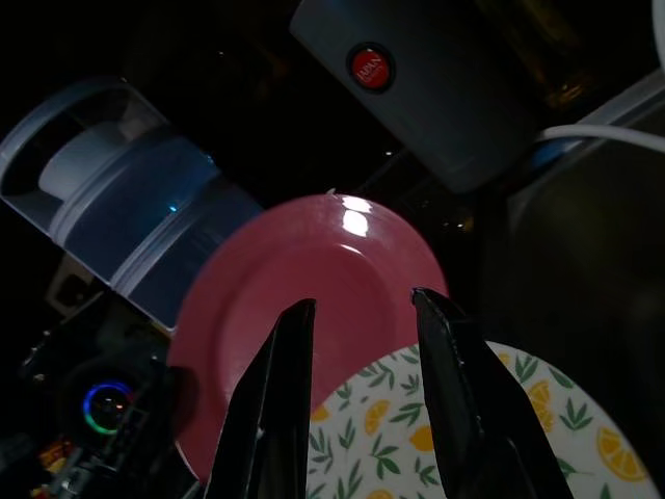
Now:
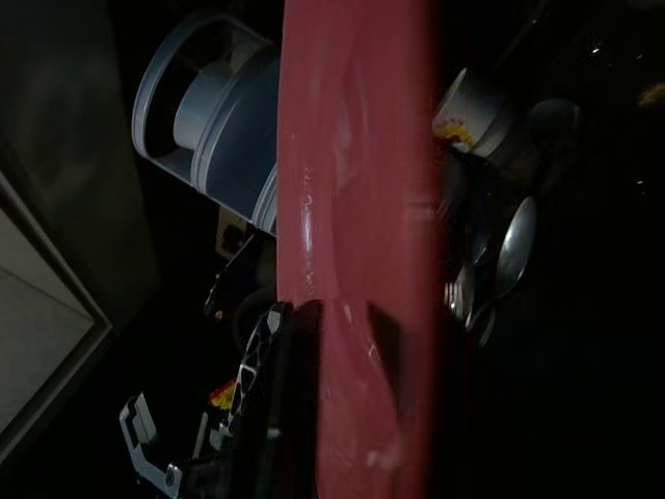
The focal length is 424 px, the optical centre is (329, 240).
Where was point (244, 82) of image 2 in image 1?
[135, 152]
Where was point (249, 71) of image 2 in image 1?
[143, 143]
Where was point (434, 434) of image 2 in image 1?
on the gripper
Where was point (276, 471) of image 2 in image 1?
on the gripper
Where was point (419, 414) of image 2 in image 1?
on the gripper
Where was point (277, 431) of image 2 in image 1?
on the gripper
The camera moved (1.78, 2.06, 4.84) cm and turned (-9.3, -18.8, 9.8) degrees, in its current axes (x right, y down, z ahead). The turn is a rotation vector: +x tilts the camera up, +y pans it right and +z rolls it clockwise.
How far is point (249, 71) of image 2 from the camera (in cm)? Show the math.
In image 1: (143, 143)
Lens distortion: small
Without the rotation = (143, 143) rotated by (9.3, 18.8, -9.8) degrees = (269, 100)
Parallax in y = 100 - 71 = 29 px
Pixels from centre = 100 - 240 = -140 px
Depth = (focal length * move down - pixels from centre * move ahead) / parallax = (424 * 2.06 - (-140) * 4.84) / 29 = (873.44 - (-677.6)) / 29 = 1551.04 / 29 = 53.5 cm
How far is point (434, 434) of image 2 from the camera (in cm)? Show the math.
In image 1: it moves with the camera, so can't triangulate
Estimated depth ≈ 6.9 cm
